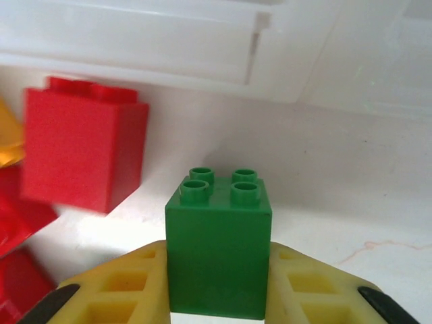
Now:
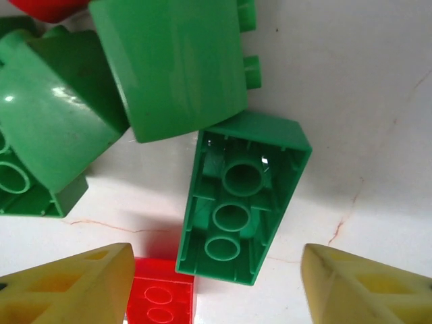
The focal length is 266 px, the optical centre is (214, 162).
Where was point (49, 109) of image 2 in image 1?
out of view
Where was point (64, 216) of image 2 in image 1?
out of view
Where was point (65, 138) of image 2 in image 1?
out of view
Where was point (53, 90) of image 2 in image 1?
out of view
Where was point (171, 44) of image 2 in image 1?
out of view
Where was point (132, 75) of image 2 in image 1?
out of view
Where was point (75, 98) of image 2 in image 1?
out of view
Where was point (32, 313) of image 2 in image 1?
on the gripper
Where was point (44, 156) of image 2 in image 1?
out of view
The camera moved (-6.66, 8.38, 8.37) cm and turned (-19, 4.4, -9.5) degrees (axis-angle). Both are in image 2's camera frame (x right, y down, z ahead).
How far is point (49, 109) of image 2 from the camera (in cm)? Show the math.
In image 1: out of view, so can't triangulate
Estimated depth ≈ 6.4 cm
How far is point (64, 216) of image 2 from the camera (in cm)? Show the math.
In image 1: out of view, so can't triangulate
Estimated depth ≈ 9.5 cm
